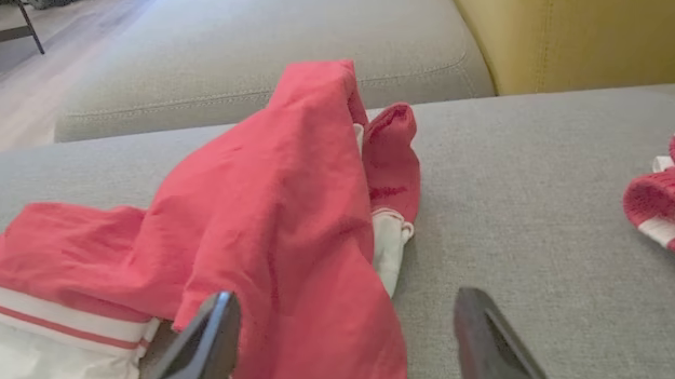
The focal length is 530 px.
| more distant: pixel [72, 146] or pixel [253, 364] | Pixel [72, 146]. |
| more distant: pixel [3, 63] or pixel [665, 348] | Pixel [3, 63]. |
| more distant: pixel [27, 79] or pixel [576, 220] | Pixel [27, 79]. |
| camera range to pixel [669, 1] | 53 cm. |
